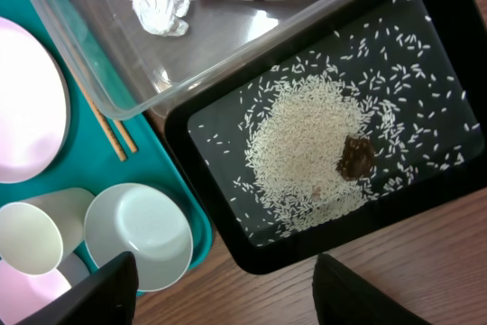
Question: Is a small rightward camera yaw a good way to centre the large white plate near (3, 90)?
Answer: no

Question: From the camera's view, to which side is the gripper displaced from the tissue, right or left?
Answer: right

